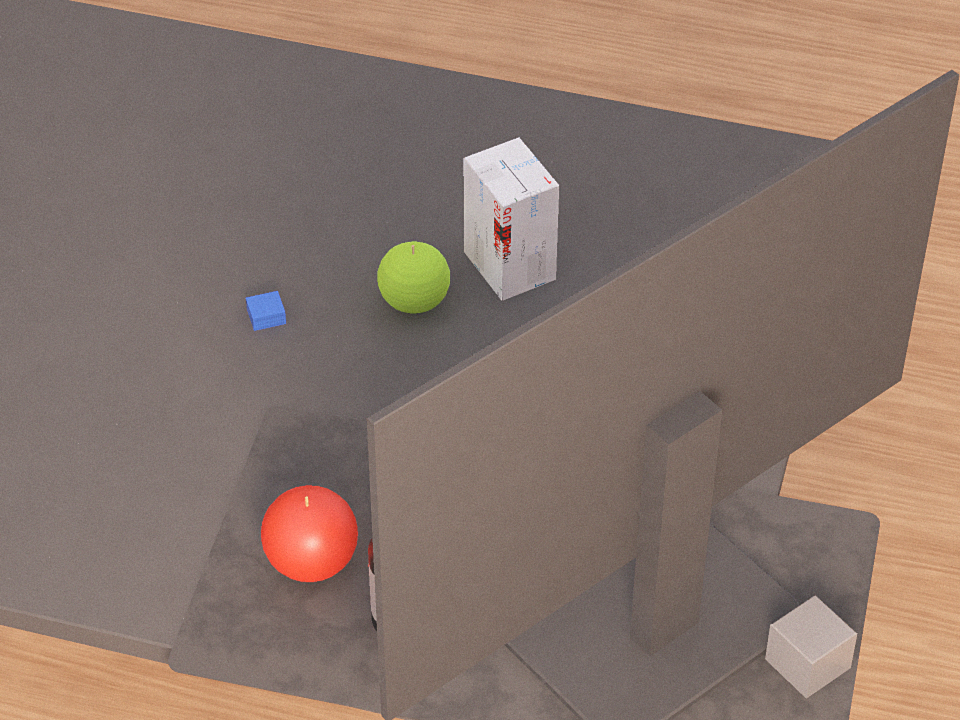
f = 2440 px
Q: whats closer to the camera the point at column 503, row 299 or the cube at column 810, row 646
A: cube at column 810, row 646
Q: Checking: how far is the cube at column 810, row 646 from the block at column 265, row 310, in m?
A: 0.63
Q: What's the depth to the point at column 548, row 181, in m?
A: 2.26
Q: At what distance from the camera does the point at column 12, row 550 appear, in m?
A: 2.12
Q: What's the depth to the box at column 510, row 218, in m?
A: 2.25
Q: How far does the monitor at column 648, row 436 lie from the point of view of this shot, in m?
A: 1.85
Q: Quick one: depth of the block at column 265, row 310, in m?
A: 2.29
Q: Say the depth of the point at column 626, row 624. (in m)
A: 2.05
